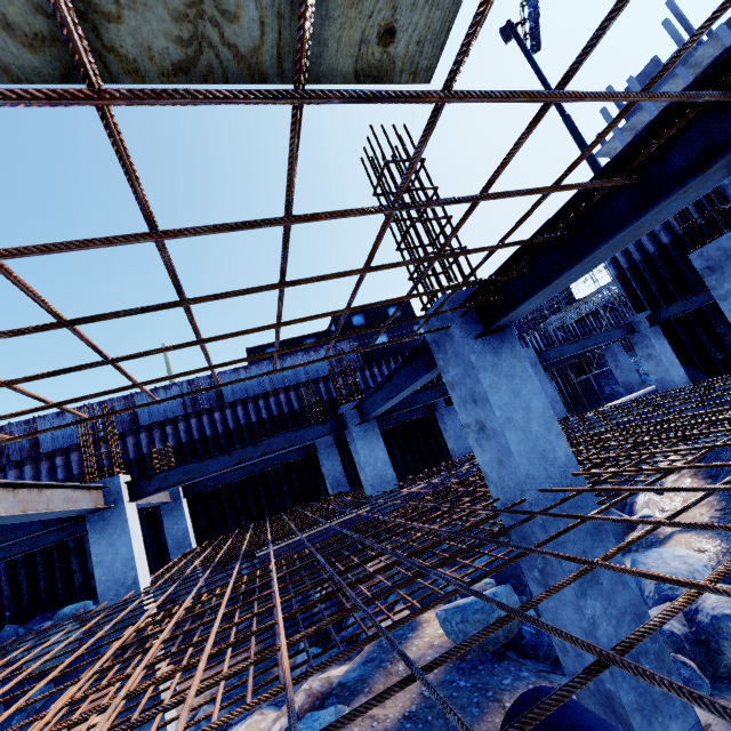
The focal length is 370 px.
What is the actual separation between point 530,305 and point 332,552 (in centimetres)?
314

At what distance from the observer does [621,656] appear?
3.72 feet

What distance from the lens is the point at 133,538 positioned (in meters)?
6.50

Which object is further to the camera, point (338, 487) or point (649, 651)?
point (338, 487)

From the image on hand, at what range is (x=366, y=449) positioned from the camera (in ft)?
26.2

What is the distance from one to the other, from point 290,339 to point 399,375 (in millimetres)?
21706

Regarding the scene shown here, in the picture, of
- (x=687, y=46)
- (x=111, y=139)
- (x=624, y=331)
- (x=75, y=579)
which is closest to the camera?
(x=111, y=139)

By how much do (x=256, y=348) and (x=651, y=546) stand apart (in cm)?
2304

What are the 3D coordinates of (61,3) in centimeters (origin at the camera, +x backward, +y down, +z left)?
(-65, -64, 54)

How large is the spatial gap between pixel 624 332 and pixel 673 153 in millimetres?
11675

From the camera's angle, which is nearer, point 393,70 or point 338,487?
point 393,70

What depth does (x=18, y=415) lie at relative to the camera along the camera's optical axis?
2.09 meters

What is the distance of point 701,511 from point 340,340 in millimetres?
17239

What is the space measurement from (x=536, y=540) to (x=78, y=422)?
377cm

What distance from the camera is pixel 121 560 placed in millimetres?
6289

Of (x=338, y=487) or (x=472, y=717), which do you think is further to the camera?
(x=338, y=487)

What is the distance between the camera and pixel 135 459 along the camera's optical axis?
15.2 meters

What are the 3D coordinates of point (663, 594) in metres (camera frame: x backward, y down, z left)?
(-4.84, 3.03, -3.94)

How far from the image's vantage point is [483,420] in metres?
3.51

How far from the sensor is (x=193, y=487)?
37.9ft

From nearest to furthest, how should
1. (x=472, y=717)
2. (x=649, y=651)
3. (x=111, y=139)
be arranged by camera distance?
(x=111, y=139)
(x=649, y=651)
(x=472, y=717)

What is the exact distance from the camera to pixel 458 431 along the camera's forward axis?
46.6 feet

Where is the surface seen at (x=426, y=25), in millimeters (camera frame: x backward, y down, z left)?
(-1047, -973, -175)
